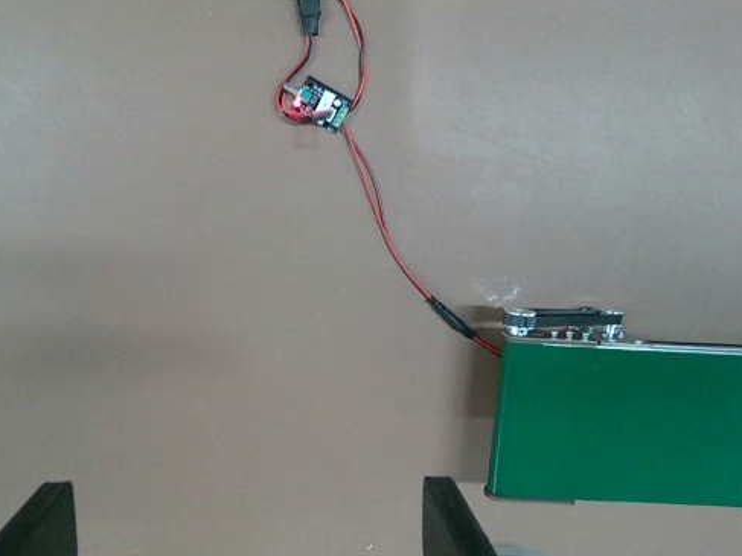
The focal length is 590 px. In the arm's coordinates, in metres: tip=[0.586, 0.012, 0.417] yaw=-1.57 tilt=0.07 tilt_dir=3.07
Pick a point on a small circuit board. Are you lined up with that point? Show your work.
Small circuit board: pixel (317, 99)
Where the gripper would land: (281, 263)
Gap right in the picture ~ 0.037 m
Gap up in the picture ~ 0.155 m
Picture right, in the arm's axes = (cos(yaw), sin(yaw)) = (cos(-1.57), sin(-1.57)) = (0.001, -1.000)
Picture up, in the arm's axes = (-sin(yaw), cos(yaw)) = (1.000, 0.001)
Move = gap right * picture right + gap up * picture up = 0.037 * (0.001, -1.000) + 0.155 * (1.000, 0.001) = (0.155, -0.037) m
Target = tip + move = (0.586, 0.012) + (0.155, -0.037) = (0.741, -0.025) m
Length of the move = sqrt(0.155**2 + (-0.037)**2) = 0.159 m
Lined up (within 0.02 m)? 0.159 >= 0.02, so no
